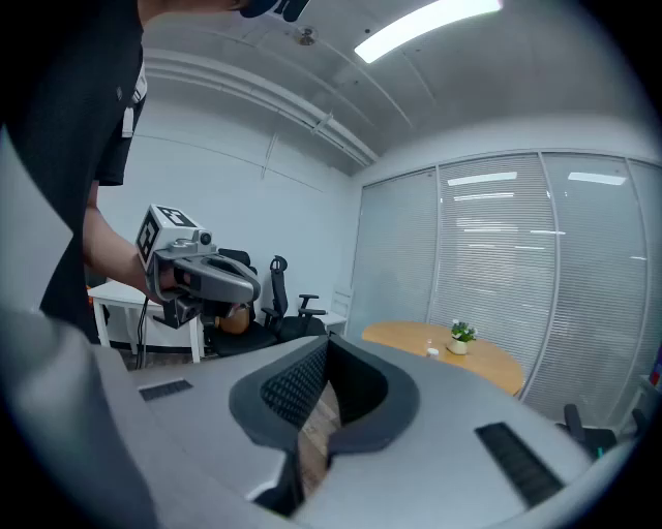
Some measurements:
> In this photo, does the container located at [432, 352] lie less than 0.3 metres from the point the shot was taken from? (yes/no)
no
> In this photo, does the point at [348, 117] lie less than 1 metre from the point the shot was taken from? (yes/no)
no
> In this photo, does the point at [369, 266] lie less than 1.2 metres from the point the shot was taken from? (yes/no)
no
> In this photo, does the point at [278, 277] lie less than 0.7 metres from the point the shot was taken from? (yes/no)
no
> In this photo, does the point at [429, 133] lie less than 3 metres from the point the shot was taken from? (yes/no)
yes
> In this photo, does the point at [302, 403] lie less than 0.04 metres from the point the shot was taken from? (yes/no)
no
